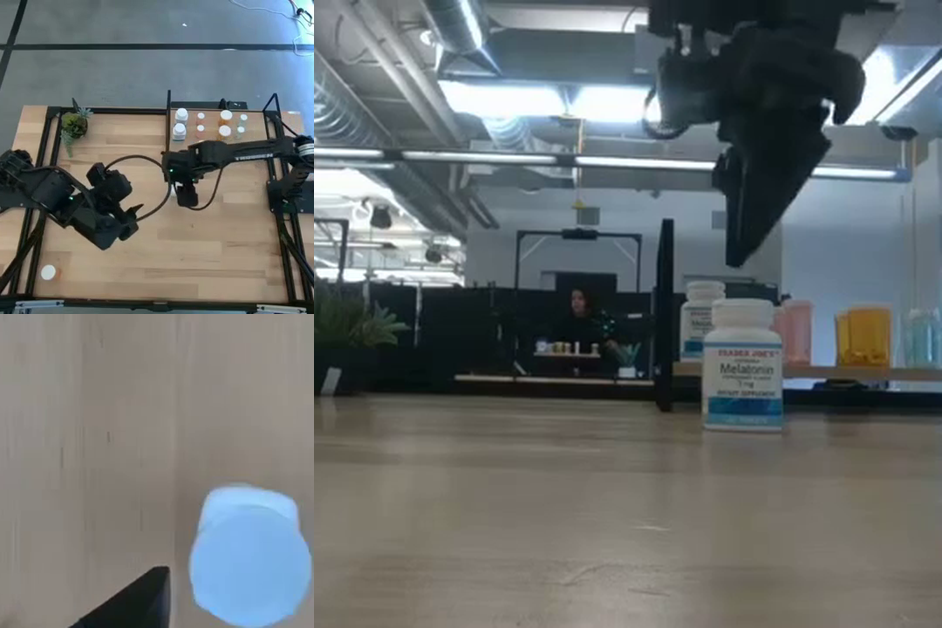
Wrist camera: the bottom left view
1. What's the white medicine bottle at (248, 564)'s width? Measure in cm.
roughly 3.8 centimeters
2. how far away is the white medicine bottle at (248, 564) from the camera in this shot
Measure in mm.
roughly 134 millimeters
